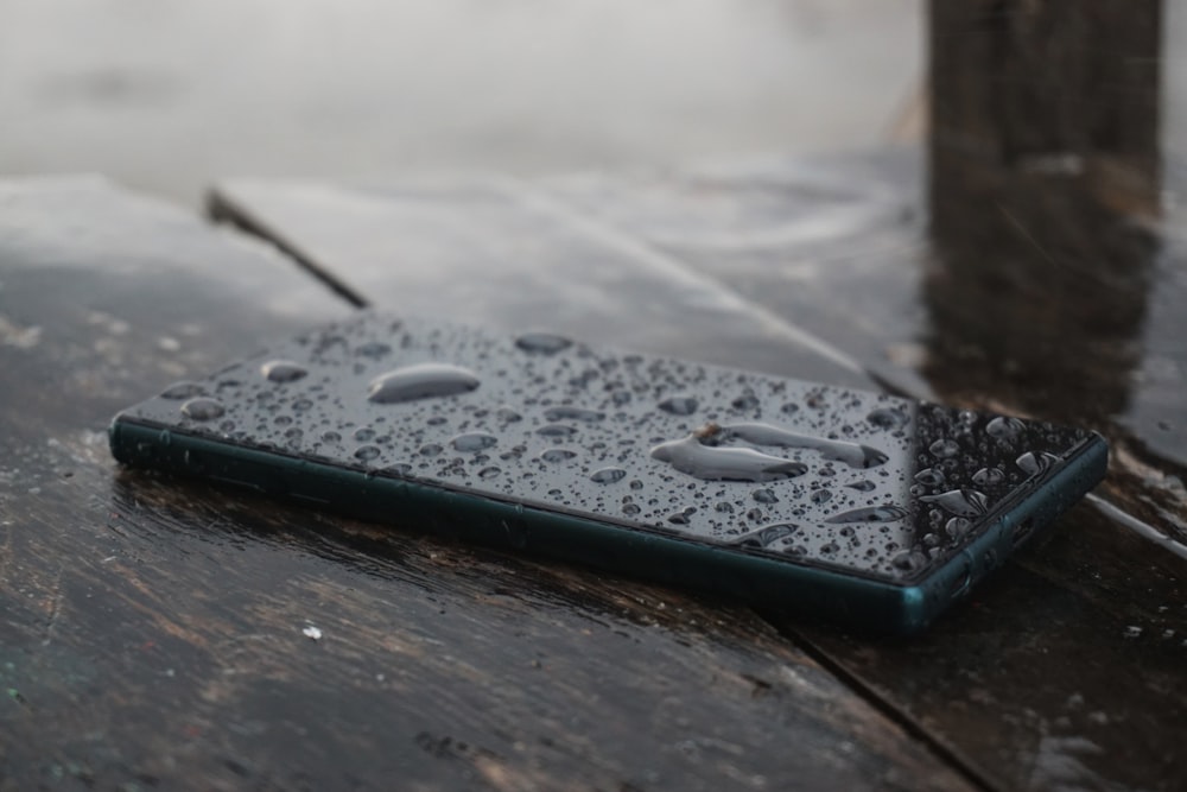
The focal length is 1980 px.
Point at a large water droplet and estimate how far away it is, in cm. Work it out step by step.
Position in the image: (804, 442)
Opposite edges: (717, 428), (887, 458)
Size in pixels = √((887 - 717)² + (458 - 428)²) = 173 px
Physical size ≈ 3.0 cm
Depth = focal length × physical size / size in pixels = 1980 × 3.0 / 173 = 34.3 cm
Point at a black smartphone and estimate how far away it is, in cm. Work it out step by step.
Position in the image: (630, 463)
Opposite edges: (125, 413), (1086, 492)
Size in pixels = √((1086 - 125)² + (492 - 413)²) = 964 px
Physical size ≈ 16.5 cm
Depth = focal length × physical size / size in pixels = 1980 × 16.5 / 964 = 33.9 cm
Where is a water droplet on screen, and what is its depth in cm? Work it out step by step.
Position in the image: (725, 462)
Opposite edges: (652, 451), (806, 471)
Size in pixels = √((806 - 652)² + (471 - 451)²) = 155 px
Physical size ≈ 2.6 cm
Depth = focal length × physical size / size in pixels = 1980 × 2.6 / 155 = 33.2 cm
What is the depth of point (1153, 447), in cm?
37.7
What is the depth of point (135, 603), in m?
0.316
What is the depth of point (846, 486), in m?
0.325
